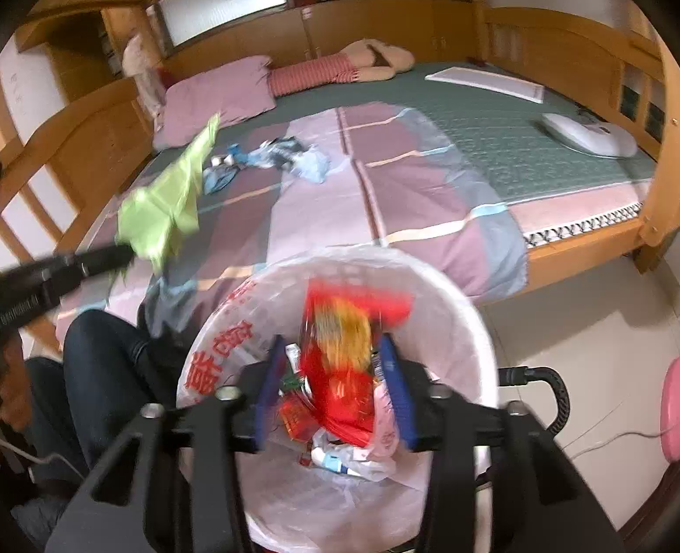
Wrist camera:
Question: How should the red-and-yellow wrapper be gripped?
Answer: Pinch it gently between the jaws.

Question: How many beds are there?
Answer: There is one bed.

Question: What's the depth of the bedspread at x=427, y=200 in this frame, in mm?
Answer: 366

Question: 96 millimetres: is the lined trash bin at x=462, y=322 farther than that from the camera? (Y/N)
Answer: Y

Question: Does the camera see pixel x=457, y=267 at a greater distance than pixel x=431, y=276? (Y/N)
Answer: Y

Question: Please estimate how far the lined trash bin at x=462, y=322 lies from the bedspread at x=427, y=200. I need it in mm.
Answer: 234

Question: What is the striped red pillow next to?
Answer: A plain pink pillow.

